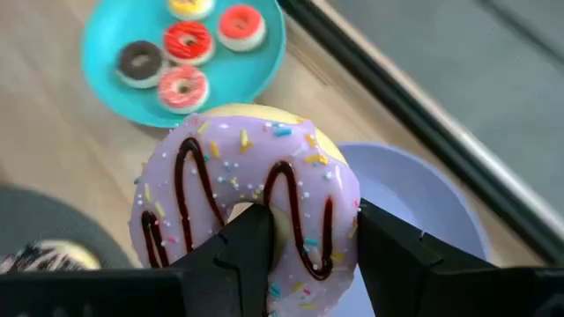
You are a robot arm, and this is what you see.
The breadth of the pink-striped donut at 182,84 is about 1.9in.
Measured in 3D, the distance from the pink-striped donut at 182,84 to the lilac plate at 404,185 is 9.0in.
